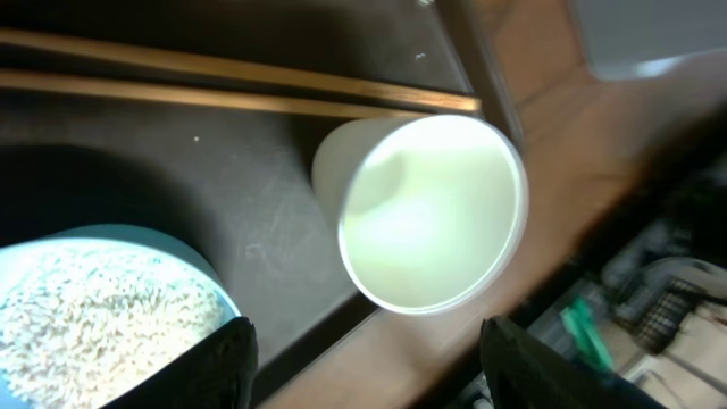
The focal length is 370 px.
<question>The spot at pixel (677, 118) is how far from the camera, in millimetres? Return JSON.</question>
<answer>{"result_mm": 299}</answer>
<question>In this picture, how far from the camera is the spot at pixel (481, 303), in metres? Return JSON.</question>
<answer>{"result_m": 0.281}</answer>
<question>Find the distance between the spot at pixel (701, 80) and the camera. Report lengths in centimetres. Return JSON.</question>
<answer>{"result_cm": 29.4}</answer>
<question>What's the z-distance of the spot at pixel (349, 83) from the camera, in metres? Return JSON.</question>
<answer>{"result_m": 0.193}</answer>
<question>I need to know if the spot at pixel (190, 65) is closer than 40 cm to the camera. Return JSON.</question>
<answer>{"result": true}</answer>
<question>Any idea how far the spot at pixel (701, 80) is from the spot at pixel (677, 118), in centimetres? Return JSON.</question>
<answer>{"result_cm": 3.4}</answer>
